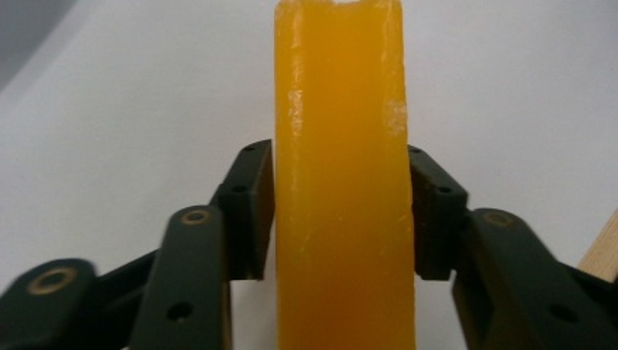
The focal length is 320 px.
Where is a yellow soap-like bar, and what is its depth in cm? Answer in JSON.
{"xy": [344, 191], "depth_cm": 6.4}
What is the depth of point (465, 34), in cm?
14.2
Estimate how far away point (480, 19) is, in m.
0.14
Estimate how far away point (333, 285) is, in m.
0.06
